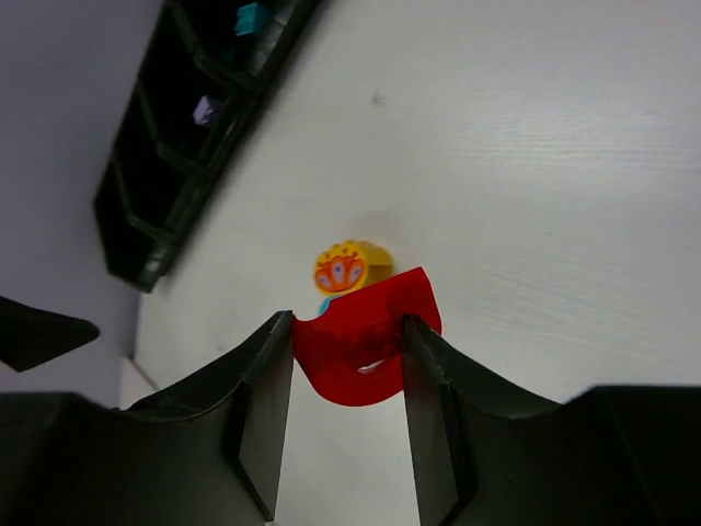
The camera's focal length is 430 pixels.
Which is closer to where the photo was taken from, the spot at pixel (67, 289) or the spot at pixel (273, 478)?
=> The spot at pixel (273, 478).
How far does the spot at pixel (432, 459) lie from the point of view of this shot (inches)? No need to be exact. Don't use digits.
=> Three inches.
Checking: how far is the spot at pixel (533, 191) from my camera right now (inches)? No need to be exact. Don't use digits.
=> Eleven inches.
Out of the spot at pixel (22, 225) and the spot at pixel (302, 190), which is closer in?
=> The spot at pixel (302, 190).
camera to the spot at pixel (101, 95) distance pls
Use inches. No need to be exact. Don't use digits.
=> Twenty-six inches.
